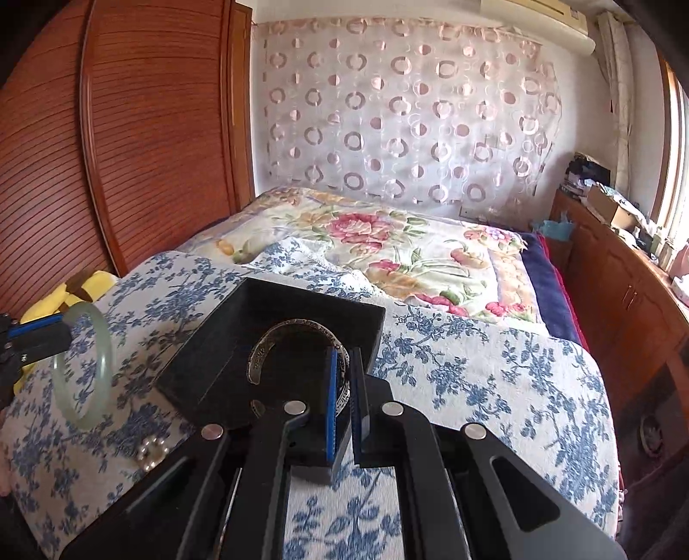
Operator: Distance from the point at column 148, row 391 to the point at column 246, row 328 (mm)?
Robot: Roughly 120 mm.
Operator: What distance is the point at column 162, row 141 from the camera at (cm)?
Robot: Maybe 70.5 cm.
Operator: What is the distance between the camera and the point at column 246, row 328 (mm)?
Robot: Close to 231 mm.
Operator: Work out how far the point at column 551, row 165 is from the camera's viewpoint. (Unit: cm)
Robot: It's roughly 133.5 cm from the lens.
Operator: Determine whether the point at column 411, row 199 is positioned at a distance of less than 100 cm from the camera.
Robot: no
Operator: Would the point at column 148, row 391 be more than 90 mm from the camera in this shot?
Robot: yes
